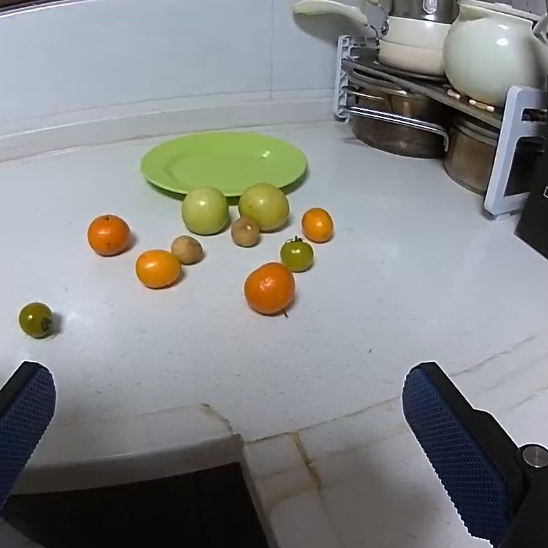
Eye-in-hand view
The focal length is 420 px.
Input: In comparison to the green plate at pixel (229, 161), how is the tomato at pixel (270, 285) placed relative to the camera: farther or closer?
A: closer
B: farther
Output: A: closer
Input: Quick check: is the tomato at pixel (270, 285) more than 8.4 centimeters wide?
A: Yes
B: No
Output: B: No
Input: On screen, must the tomato at pixel (270, 285) move down or up to reach the green plate at pixel (229, 161)?
A: down
B: up
Output: B: up
